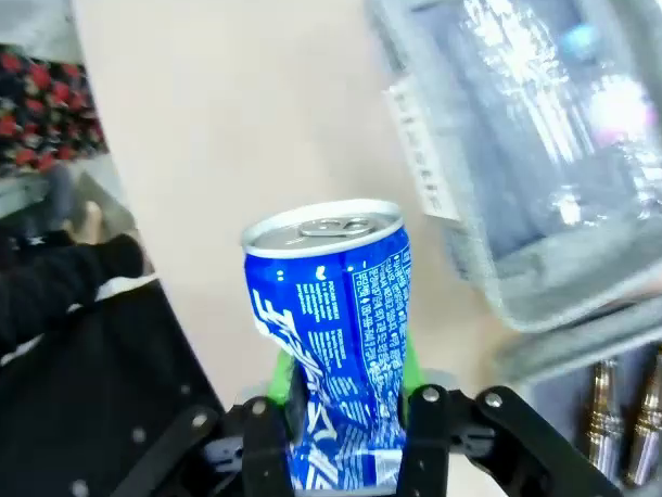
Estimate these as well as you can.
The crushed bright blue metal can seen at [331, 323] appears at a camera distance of 4 inches.
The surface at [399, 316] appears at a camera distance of 4 inches.
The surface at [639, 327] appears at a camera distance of 10 inches.
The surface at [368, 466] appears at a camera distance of 5 inches.
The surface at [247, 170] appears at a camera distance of 14 inches.
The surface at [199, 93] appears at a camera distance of 14 inches.
